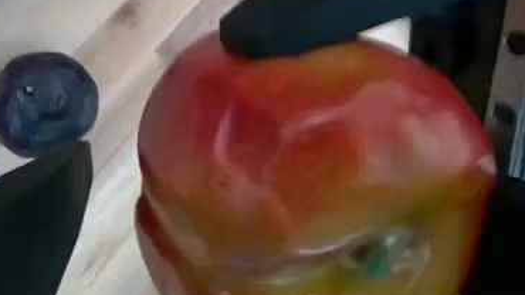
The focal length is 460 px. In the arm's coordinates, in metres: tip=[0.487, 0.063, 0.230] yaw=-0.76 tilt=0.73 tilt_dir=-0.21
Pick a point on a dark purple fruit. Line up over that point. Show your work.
Dark purple fruit: at (43, 94)
Going straight down, the gripper lands at: (28, 114)
Offset right in the picture ~ 0.008 m
Offset up in the picture ~ 0.012 m
Picture right, in the arm's axes = (cos(yaw), sin(yaw)) = (cos(-0.76), sin(-0.76)) = (0.725, -0.689)
Picture up, in the arm's axes = (-sin(yaw), cos(yaw)) = (0.689, 0.725)
Move = offset right * picture right + offset up * picture up = 0.008 * (0.725, -0.689) + 0.012 * (0.689, 0.725) = (0.014, 0.003) m
Goal = tip + move = (0.487, 0.063) + (0.014, 0.003) = (0.501, 0.066) m
Distance to move = sqrt(0.014**2 + 0.003**2) = 0.014 m
Lined up already (within 0.02 m)? 0.014 < 0.02, so yes
